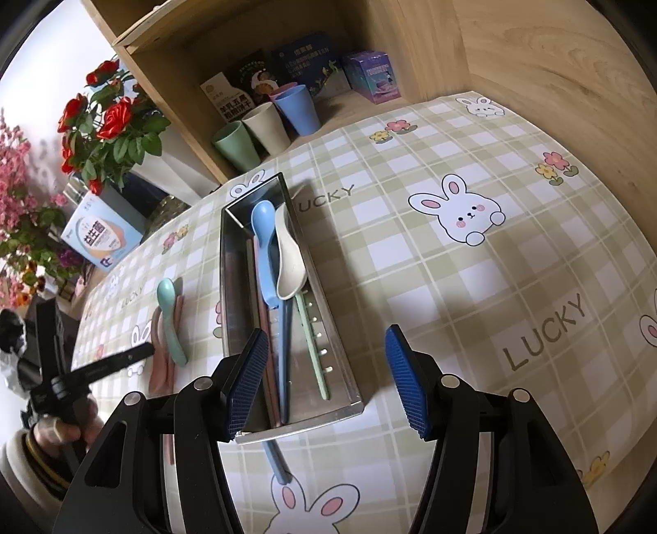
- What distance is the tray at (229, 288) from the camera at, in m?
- 0.239 m
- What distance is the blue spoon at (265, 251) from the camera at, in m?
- 0.265 m
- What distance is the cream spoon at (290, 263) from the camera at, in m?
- 0.237 m
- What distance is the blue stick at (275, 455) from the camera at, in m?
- 0.163 m
